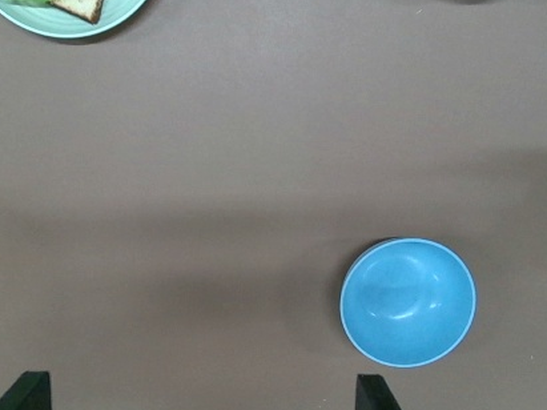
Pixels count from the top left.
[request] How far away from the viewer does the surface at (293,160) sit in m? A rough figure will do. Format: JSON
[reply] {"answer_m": 0.54}
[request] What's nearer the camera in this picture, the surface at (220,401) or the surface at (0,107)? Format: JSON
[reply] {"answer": "surface at (0,107)"}
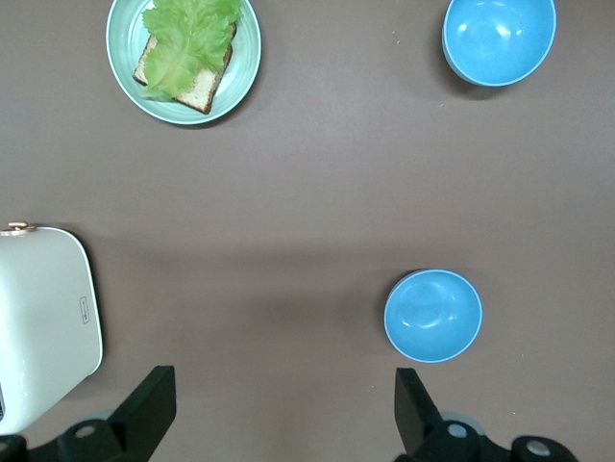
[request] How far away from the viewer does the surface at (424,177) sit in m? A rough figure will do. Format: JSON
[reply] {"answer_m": 0.52}
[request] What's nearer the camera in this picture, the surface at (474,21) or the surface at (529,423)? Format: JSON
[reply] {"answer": "surface at (474,21)"}
